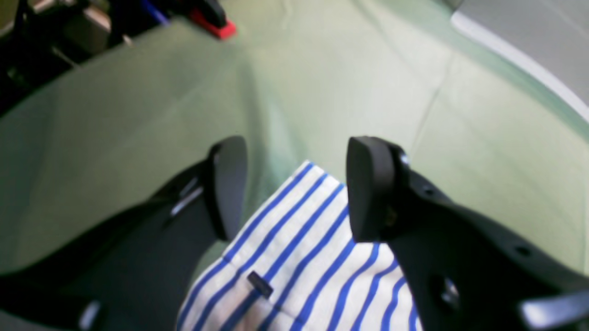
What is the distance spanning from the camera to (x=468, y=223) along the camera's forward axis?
0.061 m

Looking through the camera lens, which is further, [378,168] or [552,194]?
[552,194]

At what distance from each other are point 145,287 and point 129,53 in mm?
303

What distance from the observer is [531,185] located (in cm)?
30.1

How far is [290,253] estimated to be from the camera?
0.208 m

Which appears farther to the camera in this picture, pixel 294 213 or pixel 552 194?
pixel 552 194

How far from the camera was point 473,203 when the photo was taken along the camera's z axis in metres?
0.271

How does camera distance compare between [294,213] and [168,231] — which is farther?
[294,213]

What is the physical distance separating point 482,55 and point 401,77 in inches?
7.68

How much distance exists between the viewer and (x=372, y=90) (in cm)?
32.5

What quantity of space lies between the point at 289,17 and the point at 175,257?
0.385m

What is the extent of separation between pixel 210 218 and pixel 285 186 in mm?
147

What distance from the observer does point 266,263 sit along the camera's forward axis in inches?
7.94

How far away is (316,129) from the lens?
0.274m

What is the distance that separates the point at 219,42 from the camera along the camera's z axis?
0.310 metres

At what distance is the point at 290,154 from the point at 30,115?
23.7cm

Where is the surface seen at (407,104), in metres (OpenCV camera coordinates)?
(0.141, -0.083, 0.325)

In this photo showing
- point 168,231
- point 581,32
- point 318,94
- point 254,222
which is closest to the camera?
point 168,231

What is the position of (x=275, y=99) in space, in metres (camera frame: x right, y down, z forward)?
(-0.027, -0.078, 0.284)

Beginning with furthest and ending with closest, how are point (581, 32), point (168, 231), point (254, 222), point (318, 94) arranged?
point (581, 32), point (318, 94), point (254, 222), point (168, 231)

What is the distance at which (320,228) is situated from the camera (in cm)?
22.3

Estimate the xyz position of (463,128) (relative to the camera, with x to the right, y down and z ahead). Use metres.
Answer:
(0.214, -0.052, 0.324)

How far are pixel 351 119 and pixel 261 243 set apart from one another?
0.566 feet
